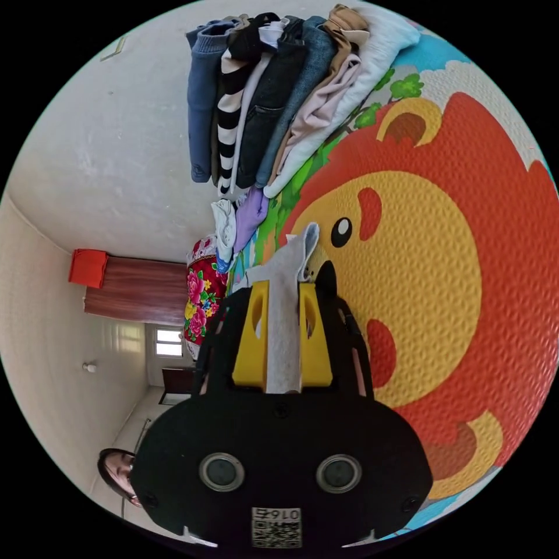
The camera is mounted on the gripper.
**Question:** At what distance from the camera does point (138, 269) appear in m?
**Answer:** Roughly 1.855 metres

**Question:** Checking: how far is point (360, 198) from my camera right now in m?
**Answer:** Roughly 0.176 metres

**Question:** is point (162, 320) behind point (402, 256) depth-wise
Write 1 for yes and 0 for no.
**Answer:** 1

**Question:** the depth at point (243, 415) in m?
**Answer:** Roughly 0.043 metres

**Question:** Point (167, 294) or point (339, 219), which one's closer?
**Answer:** Point (339, 219)

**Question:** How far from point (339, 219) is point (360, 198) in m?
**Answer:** Roughly 0.043 metres

